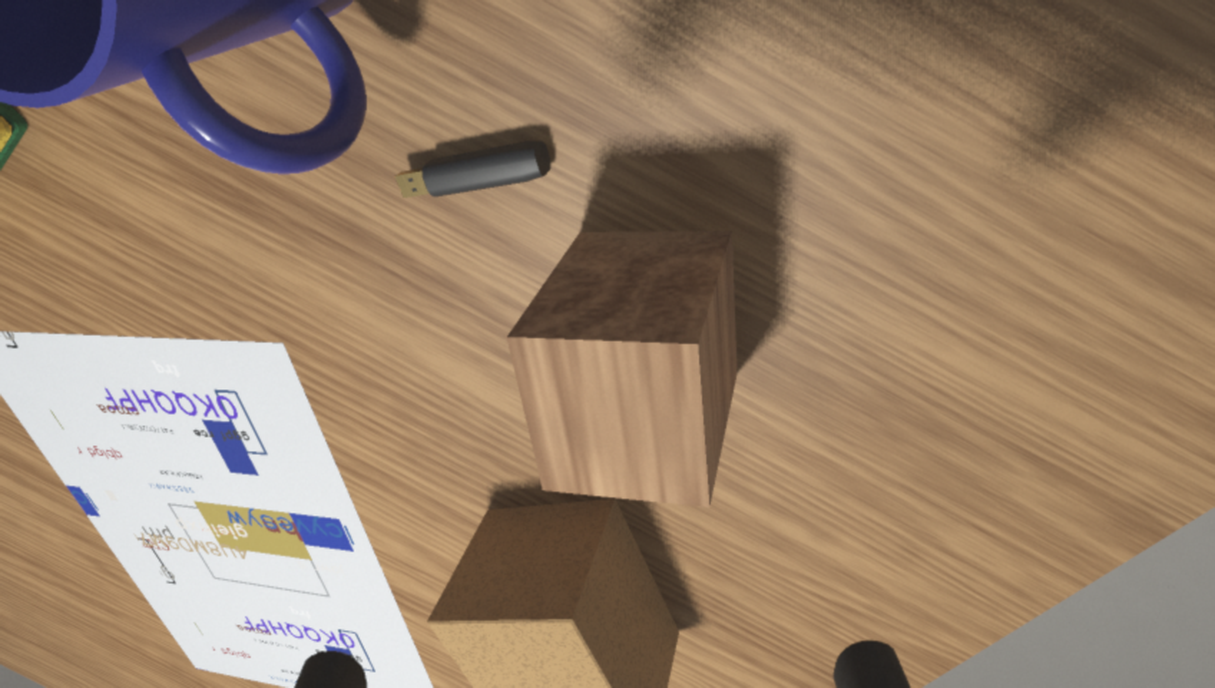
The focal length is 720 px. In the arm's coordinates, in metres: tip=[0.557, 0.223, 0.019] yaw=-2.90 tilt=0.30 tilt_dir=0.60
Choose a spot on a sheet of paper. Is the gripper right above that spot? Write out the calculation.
Sheet of paper: at (214, 498)
Spot straight below the gripper: (675, 418)
Offset right in the picture ≈ -0.266 m
Offset up in the picture ≈ -0.172 m
Picture right, in the arm's axes = (cos(yaw), sin(yaw)) = (cos(-2.90), sin(-2.90)) = (-0.971, -0.239)
Picture up, in the arm's axes = (-sin(yaw), cos(yaw)) = (0.239, -0.971)
Move = offset right × picture right + offset up × picture up = -0.266 × (-0.971, -0.239) + (-0.172) × (0.239, -0.971) = (0.217, 0.231) m
Target = tip + move = (0.557, 0.223) + (0.217, 0.231) = (0.774, 0.454) m
Distance to move = √(0.217² + 0.231²) = 0.317 m
Lined up (within 0.02 m)? 0.317 ≥ 0.02, so no
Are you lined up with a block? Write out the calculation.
Block: at (631, 366)
Spot straight below the gripper: (675, 418)
Offset right in the picture ≈ -0.013 m
Offset up in the picture ≈ 0.015 m
Picture right, in the arm's axes = (cos(yaw), sin(yaw)) = (cos(-2.90), sin(-2.90)) = (-0.971, -0.239)
Picture up, in the arm's axes = (-sin(yaw), cos(yaw)) = (0.239, -0.971)
Move = offset right × picture right + offset up × picture up = -0.013 × (-0.971, -0.239) + 0.015 × (0.239, -0.971) = (0.016, -0.011) m
Target = tip + move = (0.557, 0.223) + (0.016, -0.011) = (0.573, 0.212) m
Distance to move = √(0.016² + (-0.011)²) = 0.019 m
Lined up (within 0.02 m)? 0.019 < 0.02, so yes
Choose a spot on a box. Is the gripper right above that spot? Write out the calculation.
Box: at (556, 602)
Spot straight below the gripper: (675, 418)
Offset right in the picture ≈ -0.043 m
Offset up in the picture ≈ -0.112 m
Picture right, in the arm's axes = (cos(yaw), sin(yaw)) = (cos(-2.90), sin(-2.90)) = (-0.971, -0.239)
Picture up, in the arm's axes = (-sin(yaw), cos(yaw)) = (0.239, -0.971)
Move = offset right × picture right + offset up × picture up = -0.043 × (-0.971, -0.239) + (-0.112) × (0.239, -0.971) = (0.015, 0.119) m
Target = tip + move = (0.557, 0.223) + (0.015, 0.119) = (0.572, 0.342) m
Distance to move = √(0.015² + 0.119²) = 0.120 m
Lined up (within 0.02 m)? 0.120 ≥ 0.02, so no
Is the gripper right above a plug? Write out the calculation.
Plug: at (477, 169)
Spot straight below the gripper: (675, 418)
Offset right in the picture ≈ -0.078 m
Offset up in the picture ≈ 0.042 m
Picture right, in the arm's axes = (cos(yaw), sin(yaw)) = (cos(-2.90), sin(-2.90)) = (-0.971, -0.239)
Picture up, in the arm's axes = (-sin(yaw), cos(yaw)) = (0.239, -0.971)
Move = offset right × picture right + offset up × picture up = -0.078 × (-0.971, -0.239) + 0.042 × (0.239, -0.971) = (0.086, -0.022) m
Target = tip + move = (0.557, 0.223) + (0.086, -0.022) = (0.643, 0.201) m
Distance to move = √(0.086² + (-0.022)²) = 0.089 m
Lined up (within 0.02 m)? 0.089 ≥ 0.02, so no
